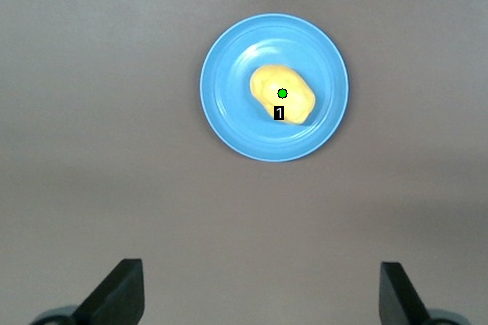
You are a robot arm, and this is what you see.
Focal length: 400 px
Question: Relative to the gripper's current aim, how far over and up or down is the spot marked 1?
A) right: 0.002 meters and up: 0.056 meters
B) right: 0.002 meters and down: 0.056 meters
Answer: A) right: 0.002 meters and up: 0.056 meters

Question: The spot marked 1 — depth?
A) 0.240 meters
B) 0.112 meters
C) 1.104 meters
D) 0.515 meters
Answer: D) 0.515 meters

